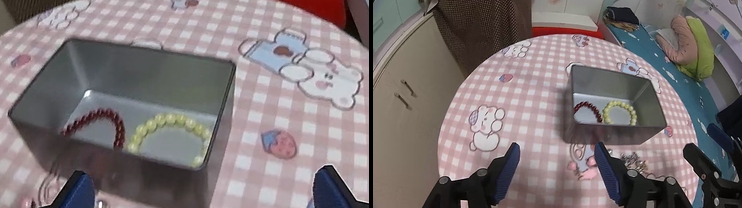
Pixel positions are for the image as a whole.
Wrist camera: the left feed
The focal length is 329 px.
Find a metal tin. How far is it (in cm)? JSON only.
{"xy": [121, 110], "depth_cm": 29.4}
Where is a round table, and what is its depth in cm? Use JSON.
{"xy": [365, 163], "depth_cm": 24.8}
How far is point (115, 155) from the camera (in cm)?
18.7
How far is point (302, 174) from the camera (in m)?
0.245
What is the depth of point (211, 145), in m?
0.184
